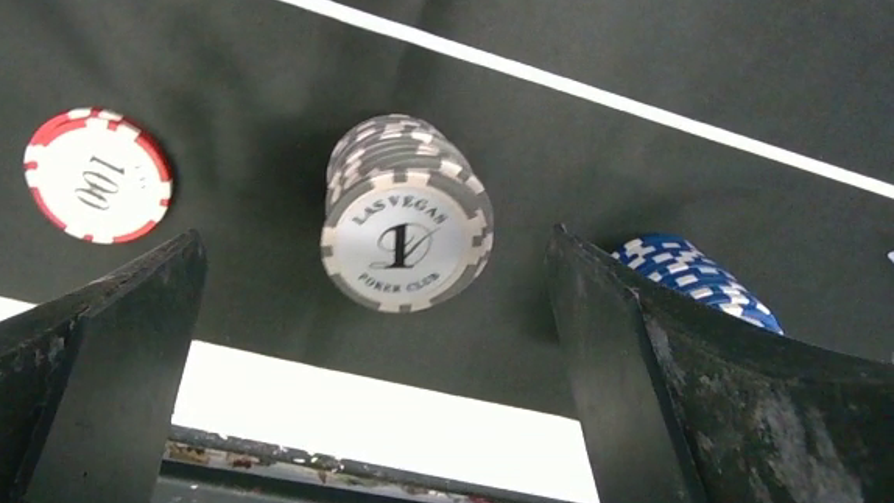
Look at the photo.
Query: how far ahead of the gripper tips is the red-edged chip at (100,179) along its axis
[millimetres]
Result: 32 mm
